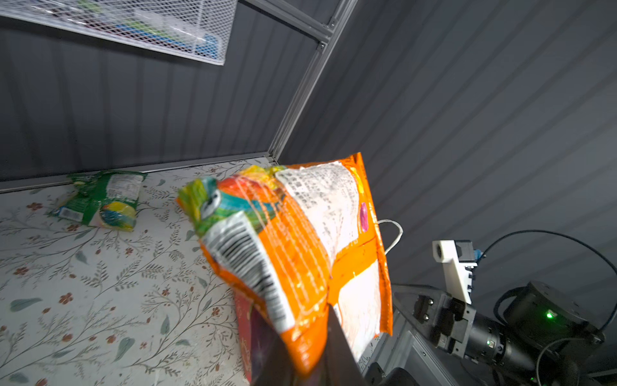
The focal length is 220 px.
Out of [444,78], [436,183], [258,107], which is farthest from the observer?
[258,107]

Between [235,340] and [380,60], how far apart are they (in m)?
0.744

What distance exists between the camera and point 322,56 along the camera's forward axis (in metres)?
0.701

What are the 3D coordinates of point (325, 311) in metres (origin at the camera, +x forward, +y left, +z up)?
(0.070, -0.005, -0.036)

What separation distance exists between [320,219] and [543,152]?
60.8 cm

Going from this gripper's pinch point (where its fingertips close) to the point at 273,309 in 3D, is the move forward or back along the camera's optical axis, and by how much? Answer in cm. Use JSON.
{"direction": "back", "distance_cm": 3.4}

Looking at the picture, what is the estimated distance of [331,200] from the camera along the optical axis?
101mm

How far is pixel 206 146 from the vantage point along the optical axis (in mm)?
698

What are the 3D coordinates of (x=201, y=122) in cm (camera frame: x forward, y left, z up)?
(62.2, 30.9, 19.0)

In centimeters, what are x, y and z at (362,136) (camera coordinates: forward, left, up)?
(68.6, -17.2, 16.6)

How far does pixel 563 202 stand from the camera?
0.443 metres

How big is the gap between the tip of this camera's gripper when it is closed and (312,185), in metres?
0.054

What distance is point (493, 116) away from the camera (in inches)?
19.01

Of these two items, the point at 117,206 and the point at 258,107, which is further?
the point at 258,107

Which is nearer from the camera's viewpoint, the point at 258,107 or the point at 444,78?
the point at 444,78

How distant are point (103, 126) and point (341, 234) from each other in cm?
61.3

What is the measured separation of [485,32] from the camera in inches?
18.29

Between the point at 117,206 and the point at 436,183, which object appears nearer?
the point at 117,206

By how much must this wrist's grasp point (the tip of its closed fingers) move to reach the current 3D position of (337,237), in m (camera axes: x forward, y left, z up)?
(0.001, -0.013, 0.032)

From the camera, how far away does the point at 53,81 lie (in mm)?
375

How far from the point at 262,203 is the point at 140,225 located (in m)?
0.559

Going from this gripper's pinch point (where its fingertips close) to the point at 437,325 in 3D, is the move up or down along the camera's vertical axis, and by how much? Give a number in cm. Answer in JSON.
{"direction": "down", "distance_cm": 11.8}

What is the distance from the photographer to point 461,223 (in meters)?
0.561

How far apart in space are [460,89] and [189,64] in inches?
24.88

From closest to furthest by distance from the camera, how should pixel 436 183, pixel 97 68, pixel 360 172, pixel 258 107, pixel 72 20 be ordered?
1. pixel 360 172
2. pixel 72 20
3. pixel 97 68
4. pixel 436 183
5. pixel 258 107

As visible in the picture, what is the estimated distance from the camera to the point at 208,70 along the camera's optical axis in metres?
0.528

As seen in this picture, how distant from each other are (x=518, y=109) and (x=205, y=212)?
2.096 feet
